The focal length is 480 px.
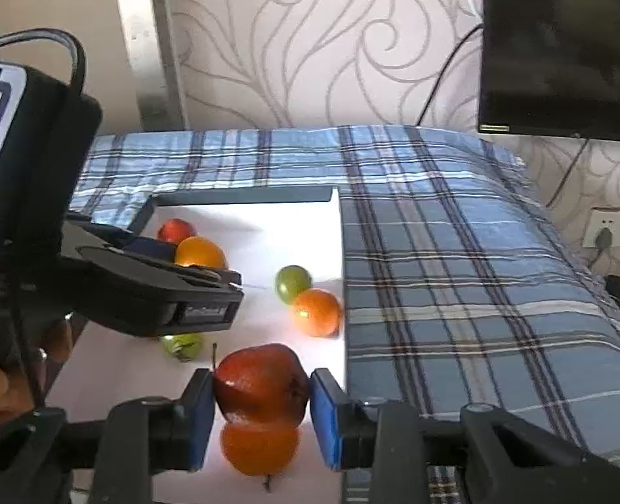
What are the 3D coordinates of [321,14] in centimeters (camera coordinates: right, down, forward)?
(2.4, -35.1, 66.3)

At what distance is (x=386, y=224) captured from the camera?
0.44 m

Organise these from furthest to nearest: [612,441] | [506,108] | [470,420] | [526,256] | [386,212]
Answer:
[506,108] > [386,212] > [526,256] > [612,441] > [470,420]

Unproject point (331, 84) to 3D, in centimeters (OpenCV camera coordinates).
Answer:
(3.7, -25.8, 72.6)

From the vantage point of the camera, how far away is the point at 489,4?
56.5 cm

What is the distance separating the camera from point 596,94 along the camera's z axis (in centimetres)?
62.8

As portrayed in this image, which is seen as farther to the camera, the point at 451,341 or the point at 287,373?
the point at 451,341

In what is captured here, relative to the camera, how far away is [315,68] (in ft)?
2.33

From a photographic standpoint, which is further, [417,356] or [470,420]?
[417,356]

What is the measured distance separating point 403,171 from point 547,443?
0.47m

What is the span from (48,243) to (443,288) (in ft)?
0.97

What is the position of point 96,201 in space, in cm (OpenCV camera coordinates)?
(-24.0, -5.8, 51.3)

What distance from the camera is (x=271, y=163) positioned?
566 millimetres

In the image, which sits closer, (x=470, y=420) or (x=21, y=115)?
(x=470, y=420)

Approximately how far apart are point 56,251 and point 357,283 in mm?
261

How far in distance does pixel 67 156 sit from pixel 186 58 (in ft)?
2.10

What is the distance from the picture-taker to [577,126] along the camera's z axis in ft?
2.17

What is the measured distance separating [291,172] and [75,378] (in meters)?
0.34

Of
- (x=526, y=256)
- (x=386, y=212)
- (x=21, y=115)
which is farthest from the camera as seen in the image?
(x=386, y=212)

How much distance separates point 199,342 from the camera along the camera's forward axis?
0.31 m

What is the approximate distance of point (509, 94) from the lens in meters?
0.64

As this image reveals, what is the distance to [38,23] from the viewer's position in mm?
607

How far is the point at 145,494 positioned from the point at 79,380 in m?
0.26
